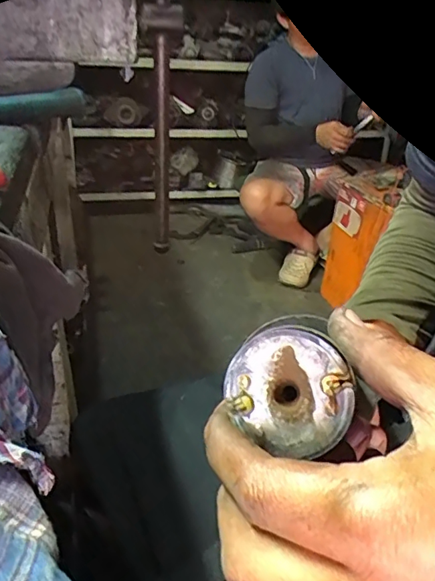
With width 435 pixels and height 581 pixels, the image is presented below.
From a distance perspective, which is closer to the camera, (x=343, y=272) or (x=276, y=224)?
(x=343, y=272)

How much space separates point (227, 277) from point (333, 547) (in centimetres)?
206.5

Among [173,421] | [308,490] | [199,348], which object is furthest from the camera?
[199,348]

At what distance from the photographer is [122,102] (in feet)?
8.31

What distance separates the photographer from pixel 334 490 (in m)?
0.14

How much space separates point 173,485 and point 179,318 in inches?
56.08

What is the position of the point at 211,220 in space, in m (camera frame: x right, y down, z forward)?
(-0.036, -0.389, 2.759)

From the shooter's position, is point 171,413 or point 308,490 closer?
point 308,490

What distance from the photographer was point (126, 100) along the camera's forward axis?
2.55m

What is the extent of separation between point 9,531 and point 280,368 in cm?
10.4

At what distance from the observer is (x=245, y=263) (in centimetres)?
232.8

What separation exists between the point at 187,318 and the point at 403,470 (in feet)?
5.79

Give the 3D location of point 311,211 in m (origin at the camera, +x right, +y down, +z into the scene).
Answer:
(0.414, -0.348, 2.178)

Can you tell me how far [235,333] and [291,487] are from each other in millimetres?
1798

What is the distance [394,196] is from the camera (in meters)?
1.44

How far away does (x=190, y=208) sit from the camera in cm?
273.1

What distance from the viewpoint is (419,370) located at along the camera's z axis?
6.80 inches

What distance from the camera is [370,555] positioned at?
12.3cm

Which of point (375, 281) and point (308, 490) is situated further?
point (375, 281)

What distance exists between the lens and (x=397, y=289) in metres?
0.38

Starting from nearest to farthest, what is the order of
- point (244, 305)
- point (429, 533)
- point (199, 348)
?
1. point (429, 533)
2. point (199, 348)
3. point (244, 305)

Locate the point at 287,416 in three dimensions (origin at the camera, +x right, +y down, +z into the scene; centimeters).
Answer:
(2.6, 4.7, 18.6)

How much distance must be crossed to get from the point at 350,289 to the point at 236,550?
5.701 feet
